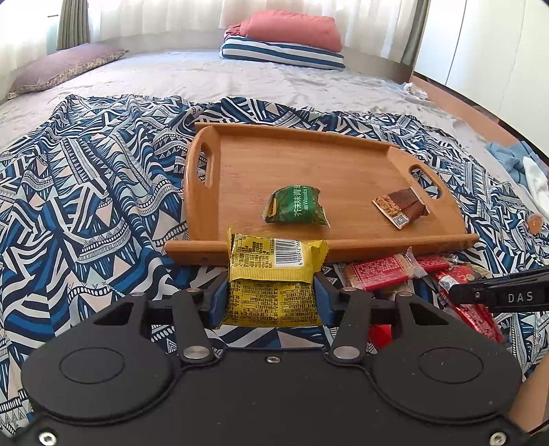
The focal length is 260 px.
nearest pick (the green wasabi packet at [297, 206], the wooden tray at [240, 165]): green wasabi packet
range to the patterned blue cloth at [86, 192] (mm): 241
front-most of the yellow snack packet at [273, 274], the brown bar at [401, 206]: yellow snack packet
